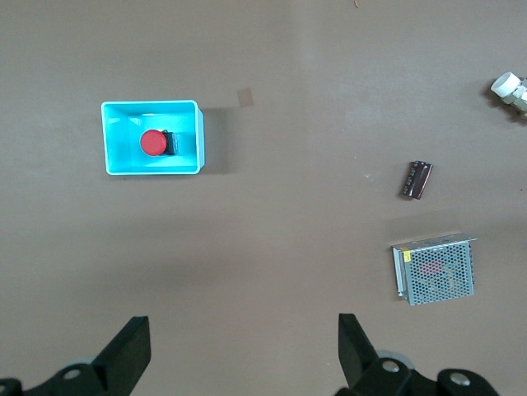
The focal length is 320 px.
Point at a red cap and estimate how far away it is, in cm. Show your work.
Pixel: (152, 139)
Edge pixels: (140, 142), (166, 142)
Apparent size = 166 - 140 = 26 px
True size ~ 3.9 cm
Depth = focal length * true size / apparent size = 320 * 3.9 / 26 = 48.0 cm
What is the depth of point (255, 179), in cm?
55.3
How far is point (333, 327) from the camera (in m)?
0.59
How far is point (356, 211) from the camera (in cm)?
55.8
